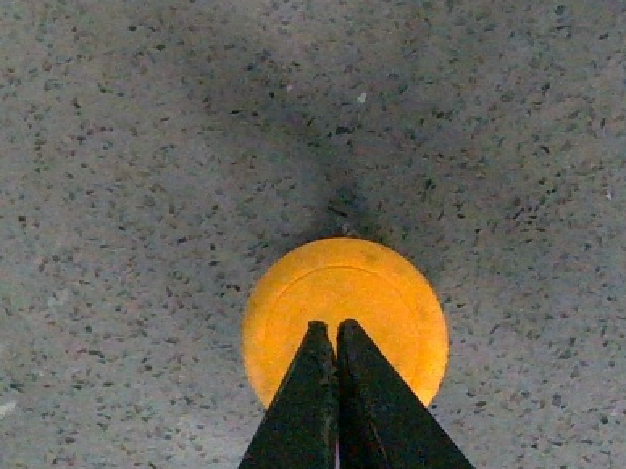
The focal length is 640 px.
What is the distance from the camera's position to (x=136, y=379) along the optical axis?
0.194 meters

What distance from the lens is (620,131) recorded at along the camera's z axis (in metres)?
0.177

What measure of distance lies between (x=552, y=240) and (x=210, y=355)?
0.336 ft

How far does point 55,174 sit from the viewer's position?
0.197 metres

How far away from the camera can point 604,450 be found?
178 mm

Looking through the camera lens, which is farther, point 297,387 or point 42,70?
point 42,70

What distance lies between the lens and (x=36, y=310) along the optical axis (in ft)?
0.646

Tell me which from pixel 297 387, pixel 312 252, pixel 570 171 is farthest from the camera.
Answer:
pixel 570 171

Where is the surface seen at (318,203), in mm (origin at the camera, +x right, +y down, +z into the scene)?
(2, -9, 187)

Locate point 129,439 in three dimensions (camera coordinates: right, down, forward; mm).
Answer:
(-55, 61, 194)

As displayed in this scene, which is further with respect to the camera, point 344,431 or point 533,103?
point 533,103

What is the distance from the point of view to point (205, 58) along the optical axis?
0.193 metres

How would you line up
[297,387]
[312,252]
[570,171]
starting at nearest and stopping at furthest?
[297,387] → [312,252] → [570,171]

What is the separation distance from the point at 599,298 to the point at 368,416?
0.122 m

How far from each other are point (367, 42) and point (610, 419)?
0.403 ft

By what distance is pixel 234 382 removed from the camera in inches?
7.52

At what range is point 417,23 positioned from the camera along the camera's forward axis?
0.182 meters

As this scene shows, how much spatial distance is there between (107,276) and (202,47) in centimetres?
7.6

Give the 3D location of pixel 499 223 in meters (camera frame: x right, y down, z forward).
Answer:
(0.051, -0.003, 0.180)

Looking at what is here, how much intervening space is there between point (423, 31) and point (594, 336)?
96mm

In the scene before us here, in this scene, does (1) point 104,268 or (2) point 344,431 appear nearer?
(2) point 344,431

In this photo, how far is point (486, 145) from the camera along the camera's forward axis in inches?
7.09
